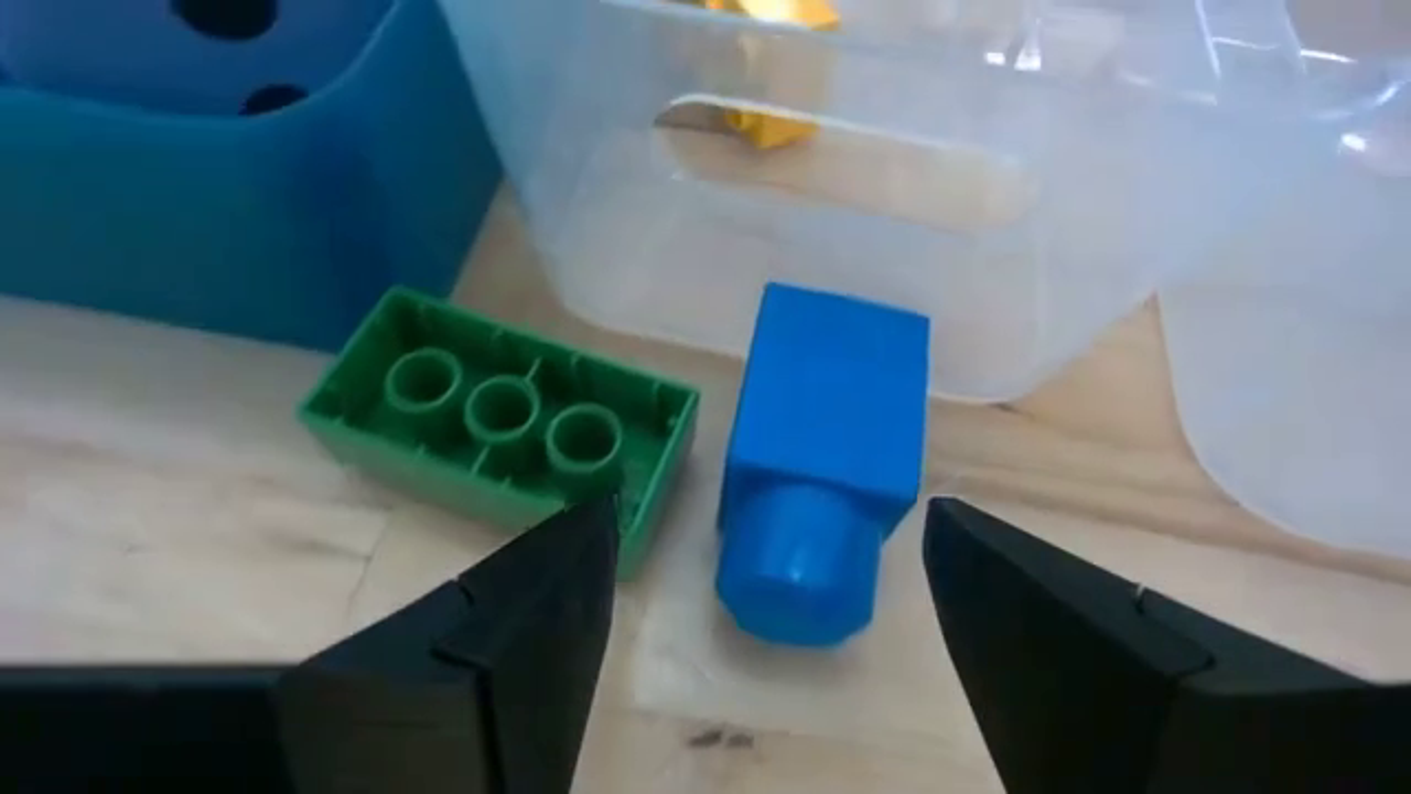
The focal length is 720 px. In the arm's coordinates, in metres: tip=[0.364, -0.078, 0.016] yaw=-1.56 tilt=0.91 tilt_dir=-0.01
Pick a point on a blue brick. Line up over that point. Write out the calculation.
Blue brick: at (816, 475)
Where the gripper would land: (774, 523)
Error right in the picture ≈ 0.007 m
Error up in the picture ≈ 0.008 m
Picture right, in the arm's axes = (cos(yaw), sin(yaw)) = (cos(-1.56), sin(-1.56)) = (0.011, -1.000)
Picture up, in the arm's axes = (-sin(yaw), cos(yaw)) = (1.000, 0.011)
Move = error right * picture right + error up * picture up = 0.007 * (0.011, -1.000) + 0.008 * (1.000, 0.011) = (0.008, -0.007) m
Goal = tip + move = (0.364, -0.078) + (0.008, -0.007) = (0.372, -0.085) m
Length of the move = sqrt(0.008^2 + (-0.007)^2) = 0.011 m
Lined up to begin with (within 0.02 m)? 0.011 < 0.02, so yes
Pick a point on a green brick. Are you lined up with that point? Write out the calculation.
Green brick: at (501, 422)
Where the gripper would land: (774, 523)
Error right in the picture ≈ -0.049 m
Error up in the picture ≈ 0.025 m
Picture right, in the arm's axes = (cos(yaw), sin(yaw)) = (cos(-1.56), sin(-1.56)) = (0.011, -1.000)
Picture up, in the arm's axes = (-sin(yaw), cos(yaw)) = (1.000, 0.011)
Move = error right * picture right + error up * picture up = -0.049 * (0.011, -1.000) + 0.025 * (1.000, 0.011) = (0.024, 0.049) m
Goal = tip + move = (0.364, -0.078) + (0.024, 0.049) = (0.388, -0.029) m
Length of the move = sqrt(0.024^2 + 0.049^2) = 0.055 m
Lined up (within 0.02 m)? 0.055 >= 0.02, so no
